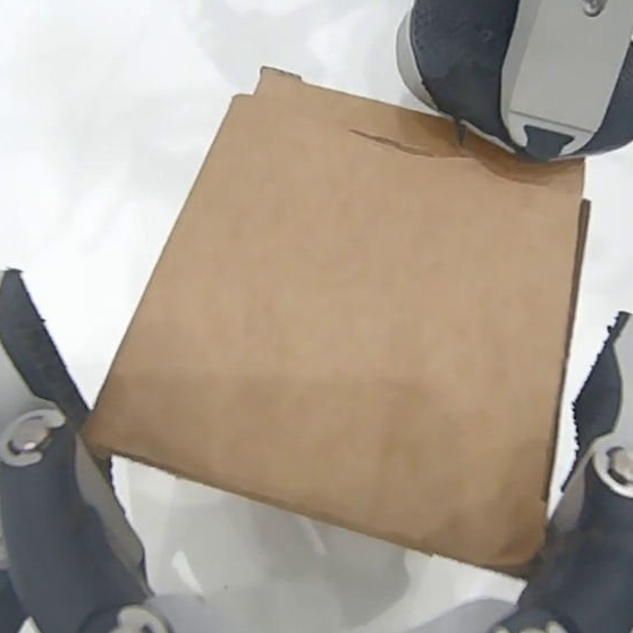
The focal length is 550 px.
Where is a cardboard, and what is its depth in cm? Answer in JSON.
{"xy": [348, 331], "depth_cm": 10.2}
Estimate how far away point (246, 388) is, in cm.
9.6
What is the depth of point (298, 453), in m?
0.092
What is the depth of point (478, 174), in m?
0.121
